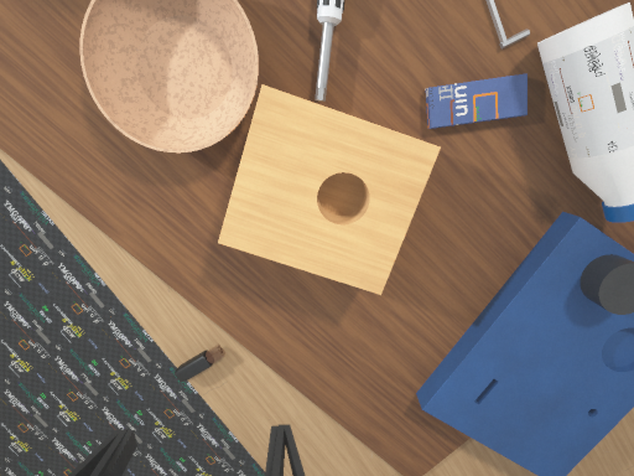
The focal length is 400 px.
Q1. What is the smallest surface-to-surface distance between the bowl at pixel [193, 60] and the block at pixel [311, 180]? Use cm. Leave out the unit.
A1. 0.7

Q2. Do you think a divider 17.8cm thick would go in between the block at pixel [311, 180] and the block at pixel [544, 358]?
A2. Nope

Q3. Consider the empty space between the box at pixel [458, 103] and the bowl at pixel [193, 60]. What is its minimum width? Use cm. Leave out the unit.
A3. 13.2

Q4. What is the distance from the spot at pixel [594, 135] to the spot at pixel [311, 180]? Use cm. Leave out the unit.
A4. 20.6

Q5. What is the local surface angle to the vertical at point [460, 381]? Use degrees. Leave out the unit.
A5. 90

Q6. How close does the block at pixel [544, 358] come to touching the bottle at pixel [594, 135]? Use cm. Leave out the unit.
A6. 0.9

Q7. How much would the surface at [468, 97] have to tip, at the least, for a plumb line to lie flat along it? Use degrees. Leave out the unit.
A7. 90

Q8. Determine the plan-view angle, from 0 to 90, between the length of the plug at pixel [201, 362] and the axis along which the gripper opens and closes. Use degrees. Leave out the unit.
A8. 31

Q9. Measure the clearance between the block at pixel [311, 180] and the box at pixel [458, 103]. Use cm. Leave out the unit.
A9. 1.4

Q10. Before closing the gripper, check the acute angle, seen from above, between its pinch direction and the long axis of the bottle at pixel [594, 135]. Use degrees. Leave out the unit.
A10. 68

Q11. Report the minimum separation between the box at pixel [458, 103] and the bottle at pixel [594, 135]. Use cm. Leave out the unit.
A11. 1.1

